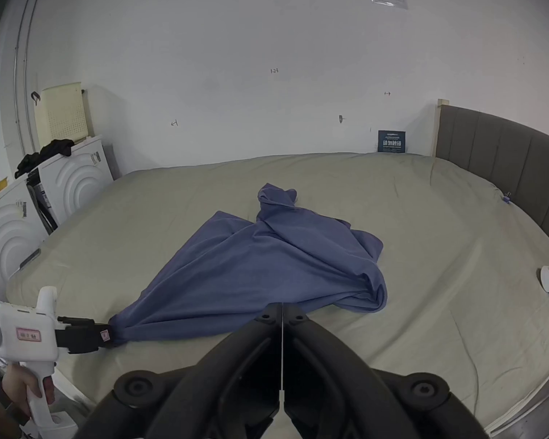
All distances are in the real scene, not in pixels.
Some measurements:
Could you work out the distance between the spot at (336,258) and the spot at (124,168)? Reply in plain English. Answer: A string stretched from the spot at (336,258) to the spot at (124,168) would measure 64.8in.
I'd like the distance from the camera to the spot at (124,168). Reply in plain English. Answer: The spot at (124,168) lies at roughly 50.7in from the camera.
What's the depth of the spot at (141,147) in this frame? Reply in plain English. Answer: In camera coordinates, the spot at (141,147) has a depth of 46.9in.
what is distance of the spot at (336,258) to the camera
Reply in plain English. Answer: The photo places the spot at (336,258) at a depth of 12.5in.
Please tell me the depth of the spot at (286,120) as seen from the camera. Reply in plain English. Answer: From the look of it, the spot at (286,120) is 40.6in from the camera.
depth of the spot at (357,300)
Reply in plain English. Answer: From the lens, the spot at (357,300) is about 11.3in away.
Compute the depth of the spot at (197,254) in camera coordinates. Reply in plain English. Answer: The distance from the camera to the spot at (197,254) is 16.5in.
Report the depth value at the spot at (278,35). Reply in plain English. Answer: In camera coordinates, the spot at (278,35) has a depth of 30.7in.
